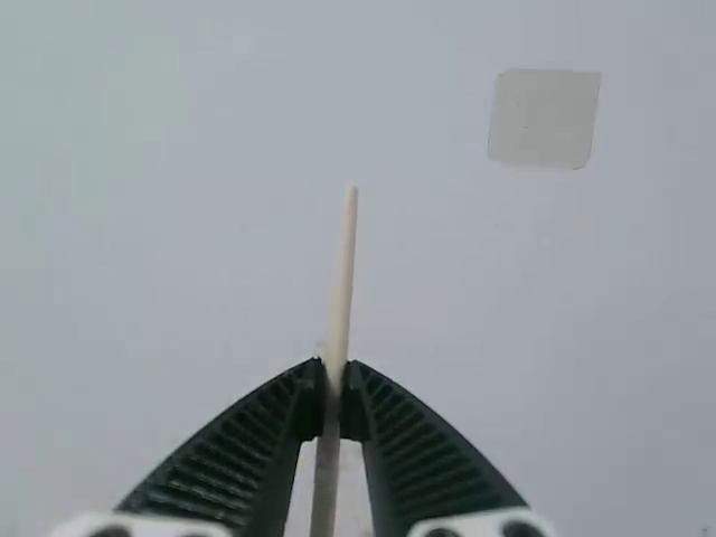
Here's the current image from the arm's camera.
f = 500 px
pixel <110, 50> distance from lens = 33cm
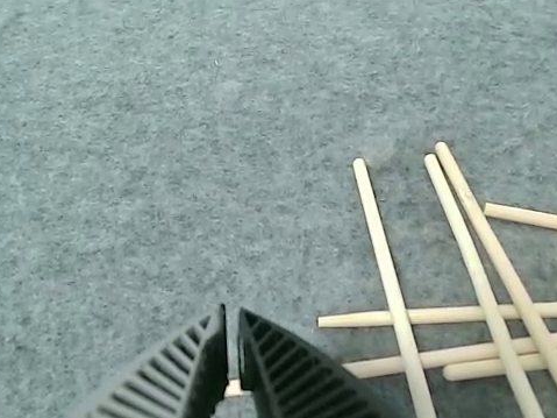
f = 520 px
the chopsticks @ <491, 335> distance from lens = 18cm
